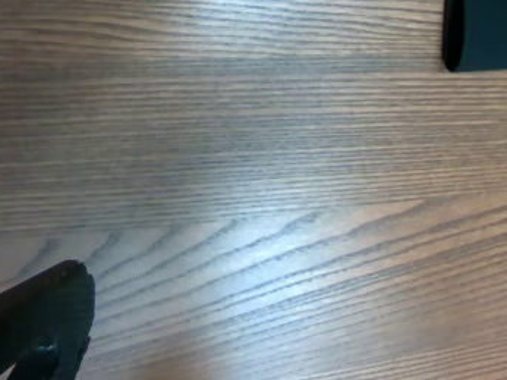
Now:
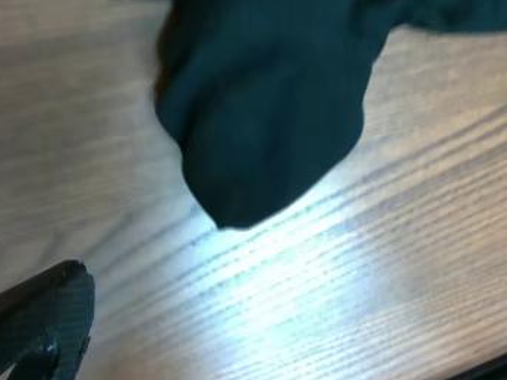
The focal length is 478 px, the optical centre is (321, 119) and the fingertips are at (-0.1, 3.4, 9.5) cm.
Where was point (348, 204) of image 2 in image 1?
[413, 248]
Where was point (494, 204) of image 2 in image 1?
out of view
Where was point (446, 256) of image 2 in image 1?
[482, 313]
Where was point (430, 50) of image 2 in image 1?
out of view
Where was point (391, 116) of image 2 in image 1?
[466, 177]
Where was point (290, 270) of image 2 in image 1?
[349, 299]
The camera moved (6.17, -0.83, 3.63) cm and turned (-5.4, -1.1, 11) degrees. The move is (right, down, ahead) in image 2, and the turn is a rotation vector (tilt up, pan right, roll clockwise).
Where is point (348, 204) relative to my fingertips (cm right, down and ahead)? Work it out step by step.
Same point in image 1: (413, 248)
Lens distortion: small
Corrected for the turn = (413, 248) rotated by (5.4, 1.1, -11) degrees = (439, 181)
Shift in x = 439 - 348 = 91 px
Pixels from centre = 439 - 321 = 118 px
Depth = (focal length * move right - pixels from centre * move ahead) / shift = (478 * 6.17 - 118 * 3.63) / 91 = (2949.26 - 428.34) / 91 = 2520.92 / 91 = 27.7 cm
Right of the camera = (x - centre x) * depth / focal length = (348 - 321) * 27.7 / 478 = 1.6 cm
Down from the camera = (y - centre y) * depth / focal length = (204 - 119) * 27.7 / 478 = 4.9 cm
Offset = (right, down, depth) - fingertips = (1.6, 4.9, 27.7) - (-0.1, 3.4, 9.5) = (1.7, 1.5, 18.2) cm
Would the fingertips close on that exact spot? no
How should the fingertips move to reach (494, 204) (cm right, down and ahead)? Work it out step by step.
Same point in image 1: out of view, so can't triangulate
Depth by eye: about 31.3 cm
Right of the camera = (x - centre x) * depth / focal length = (494 - 321) * 31.3 / 478 = 11.3 cm
Down from the camera = (y - centre y) * depth / focal length = (204 - 119) * 31.3 / 478 = 5.6 cm
Offset = (right, down, depth) - fingertips = (11.3, 5.6, 31.3) - (-0.1, 3.4, 9.5) = (11.4, 2.2, 21.8) cm
Would the fingertips close on that exact spot? no
